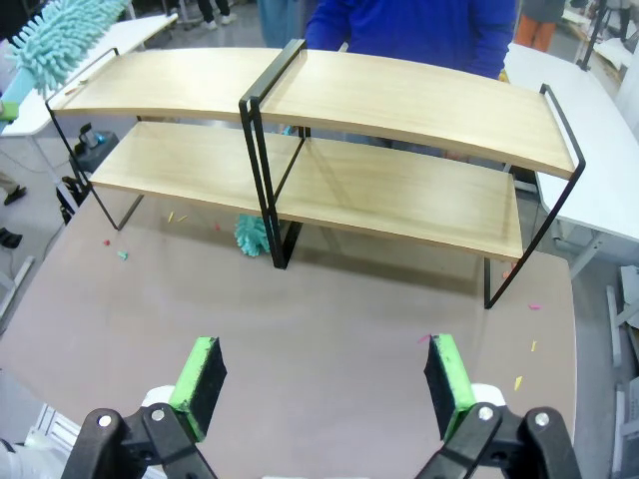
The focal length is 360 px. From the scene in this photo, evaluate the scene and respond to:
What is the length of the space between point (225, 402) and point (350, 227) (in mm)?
347

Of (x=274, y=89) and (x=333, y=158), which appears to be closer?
(x=274, y=89)

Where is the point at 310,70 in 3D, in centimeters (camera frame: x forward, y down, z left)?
(46.4, -24.8, 1.4)

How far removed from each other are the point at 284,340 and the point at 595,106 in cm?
147.3

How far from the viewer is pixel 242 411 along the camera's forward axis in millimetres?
527

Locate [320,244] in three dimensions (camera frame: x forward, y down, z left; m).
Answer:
(0.711, -0.005, -0.002)

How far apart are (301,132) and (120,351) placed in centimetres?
53.8

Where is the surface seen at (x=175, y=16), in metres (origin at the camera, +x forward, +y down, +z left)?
(1.659, -1.334, 0.835)

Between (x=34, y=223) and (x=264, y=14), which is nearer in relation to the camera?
(x=34, y=223)

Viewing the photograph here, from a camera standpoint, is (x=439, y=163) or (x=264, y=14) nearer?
(x=439, y=163)

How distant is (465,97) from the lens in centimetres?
42.8

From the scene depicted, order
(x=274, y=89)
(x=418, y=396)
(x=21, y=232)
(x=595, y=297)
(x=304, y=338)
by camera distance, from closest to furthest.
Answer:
(x=274, y=89) → (x=418, y=396) → (x=304, y=338) → (x=595, y=297) → (x=21, y=232)

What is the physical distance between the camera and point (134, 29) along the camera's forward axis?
1612mm

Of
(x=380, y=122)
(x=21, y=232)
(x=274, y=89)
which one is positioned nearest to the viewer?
(x=380, y=122)

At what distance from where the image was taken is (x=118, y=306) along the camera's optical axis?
63.6 cm

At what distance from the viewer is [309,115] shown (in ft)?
1.299

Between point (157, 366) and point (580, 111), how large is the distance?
5.045ft

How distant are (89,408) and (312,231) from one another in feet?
1.845

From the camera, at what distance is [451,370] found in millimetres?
105

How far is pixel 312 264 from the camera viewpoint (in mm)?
685

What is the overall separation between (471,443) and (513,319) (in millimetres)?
627

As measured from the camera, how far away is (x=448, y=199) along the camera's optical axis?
1.847ft

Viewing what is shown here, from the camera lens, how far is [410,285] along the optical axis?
654mm
